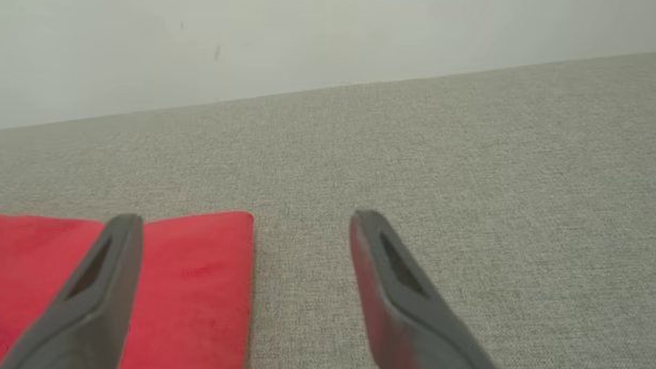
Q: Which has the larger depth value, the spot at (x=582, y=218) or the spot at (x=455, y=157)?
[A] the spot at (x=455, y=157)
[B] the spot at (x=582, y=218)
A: [A] the spot at (x=455, y=157)
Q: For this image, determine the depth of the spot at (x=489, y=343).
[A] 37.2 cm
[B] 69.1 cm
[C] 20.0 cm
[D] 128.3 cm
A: [C] 20.0 cm
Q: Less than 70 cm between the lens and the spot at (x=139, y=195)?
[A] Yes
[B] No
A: [A] Yes
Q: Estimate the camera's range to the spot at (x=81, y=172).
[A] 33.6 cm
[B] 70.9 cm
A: [A] 33.6 cm
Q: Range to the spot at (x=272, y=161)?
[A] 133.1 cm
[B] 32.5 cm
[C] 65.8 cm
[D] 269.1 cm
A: [B] 32.5 cm
